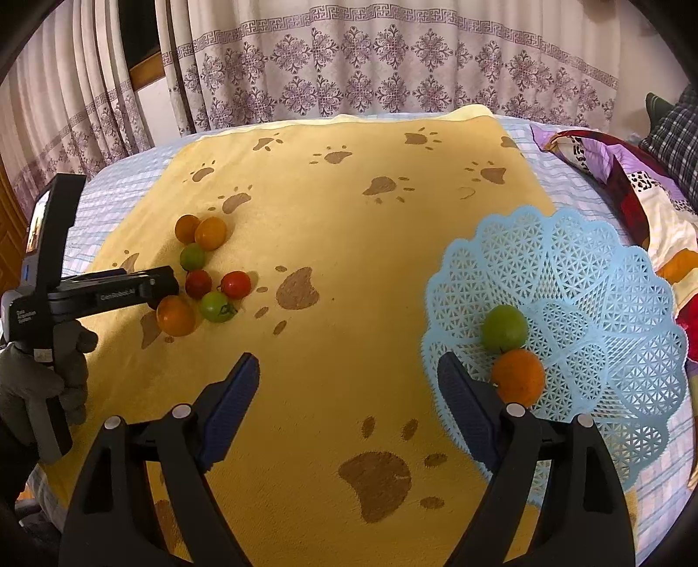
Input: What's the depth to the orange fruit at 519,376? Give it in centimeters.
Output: 12.6
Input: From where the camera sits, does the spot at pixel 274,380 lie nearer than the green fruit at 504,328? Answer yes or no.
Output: No
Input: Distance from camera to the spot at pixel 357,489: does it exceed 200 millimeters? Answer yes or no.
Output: No
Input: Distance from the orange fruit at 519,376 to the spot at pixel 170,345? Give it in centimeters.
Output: 26.8
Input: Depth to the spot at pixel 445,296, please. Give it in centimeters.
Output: 16.0
